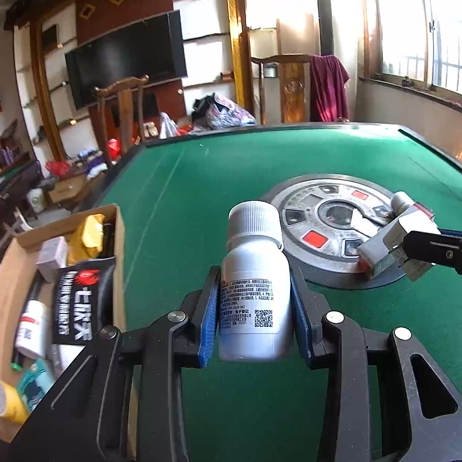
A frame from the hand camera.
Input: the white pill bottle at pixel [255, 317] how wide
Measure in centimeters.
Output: about 2.9 cm
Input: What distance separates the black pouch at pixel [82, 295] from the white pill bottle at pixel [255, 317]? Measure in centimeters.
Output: about 15.0 cm
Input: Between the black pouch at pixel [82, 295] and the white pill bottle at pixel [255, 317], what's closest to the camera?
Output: the white pill bottle
